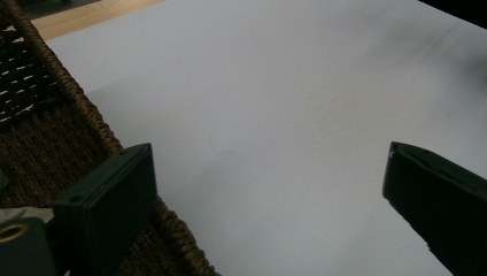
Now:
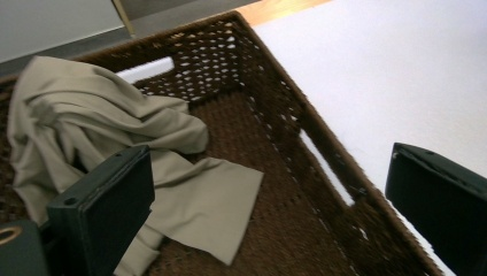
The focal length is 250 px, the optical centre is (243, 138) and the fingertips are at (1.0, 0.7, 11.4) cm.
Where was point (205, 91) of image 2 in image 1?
[5, 111]
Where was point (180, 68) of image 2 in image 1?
out of view
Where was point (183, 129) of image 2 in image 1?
out of view
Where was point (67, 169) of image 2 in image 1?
out of view
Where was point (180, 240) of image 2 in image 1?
out of view
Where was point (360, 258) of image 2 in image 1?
out of view
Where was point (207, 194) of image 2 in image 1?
out of view
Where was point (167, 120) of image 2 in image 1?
out of view
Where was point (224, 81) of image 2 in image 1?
[34, 92]
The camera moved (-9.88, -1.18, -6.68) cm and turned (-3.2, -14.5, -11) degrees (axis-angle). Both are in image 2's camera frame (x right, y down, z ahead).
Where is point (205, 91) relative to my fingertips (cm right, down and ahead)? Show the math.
Same point in image 1: (5, 111)
Lens distortion: small
Corrected for the turn = (5, 111) rotated by (3.2, 14.5, 11) degrees = (110, 70)
Disparity in x = 110 − 205 = -95 px
Pixels from centre = 110 − 243 = -133 px
Depth = (focal length × move right − pixels from centre × move ahead) / disparity = (250 × (-9.88) − (-133) × (-6.68)) / (-95) = (-2470 − 888.44) / (-95) = -3358.44 / (-95) = 35.4 cm
Right of the camera = (x − centre x) × depth / focal length = (205 − 243) × 35.4 / 250 = -5.4 cm
Down from the camera = (y − centre y) × depth / focal length = (91 − 138) × 35.4 / 250 = -6.7 cm
From the fingertips = (right, down, depth) − fingertips = (-5.4, -6.7, 35.4) − (1.0, 0.7, 11.4) = (-6.4, -7.4, 24.0) cm
Between the fingers? no
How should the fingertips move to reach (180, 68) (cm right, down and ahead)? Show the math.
Same point in image 1: out of view, so can't triangulate
Depth by eye ≈ 30.1 cm
Right of the camera = (x − centre x) × depth / focal length = (180 − 243) × 30.1 / 250 = -7.6 cm
Down from the camera = (y − centre y) × depth / focal length = (68 − 138) × 30.1 / 250 = -8.4 cm
From the fingertips = (right, down, depth) − fingertips = (-7.6, -8.4, 30.1) − (1.0, 0.7, 11.4) = (-8.6, -9.1, 18.7) cm
Between the fingers? no
